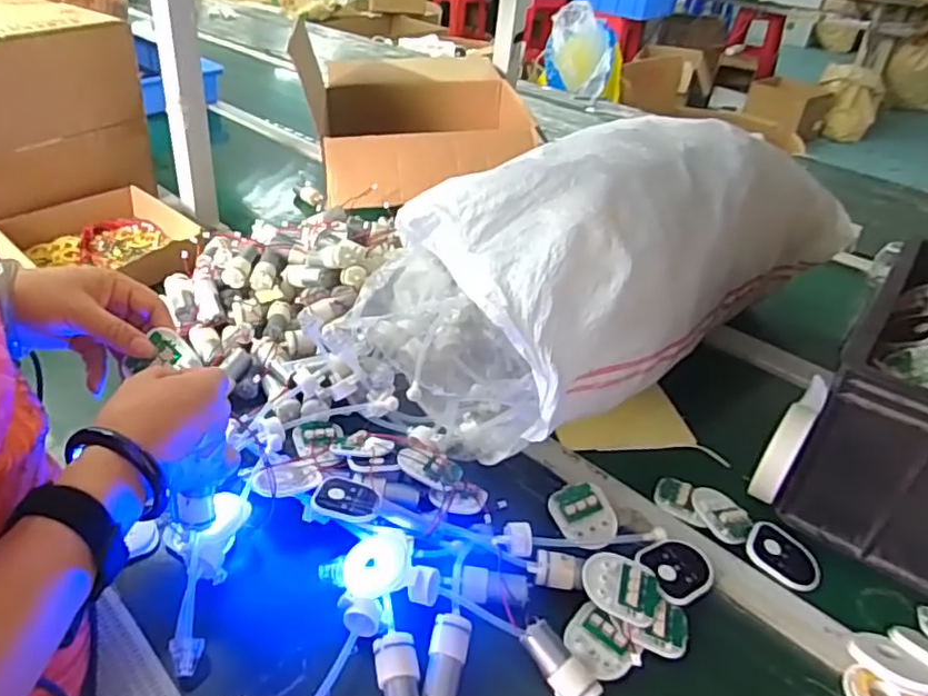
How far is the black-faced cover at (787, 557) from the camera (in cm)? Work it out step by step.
Edges: (747, 533), (820, 584)
Actual size ≈ 7.4 cm
Apparent size = √((820 − 747)² + (584 − 533)²) = 89 px
Focal length ≈ 670 px
Distance = focal length × actual size ÷ apparent size = 670 × 7.4 ÷ 89 = 55.7 cm
